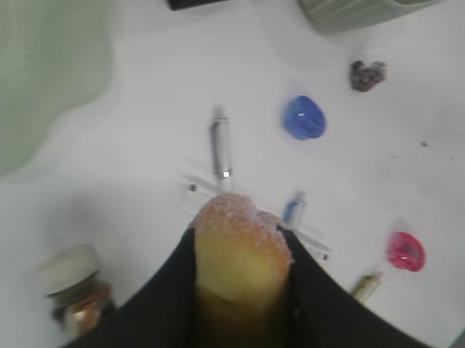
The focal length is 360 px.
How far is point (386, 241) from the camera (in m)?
0.402
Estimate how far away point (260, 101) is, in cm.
33.7
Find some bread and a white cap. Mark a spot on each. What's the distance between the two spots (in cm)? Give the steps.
Bread: pixel (243, 255), depth ~ 9.3 cm
White cap: pixel (76, 264), depth ~ 22.1 cm
Offset in the image plane ~ 10.6 cm
Depth offset = 22.1 - 9.3 = 12.8 cm
Distance = sqrt(offset in the image plane**2 + depth offset**2) = sqrt(10.6**2 + 12.8**2) = 16.6 cm
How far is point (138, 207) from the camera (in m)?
0.275
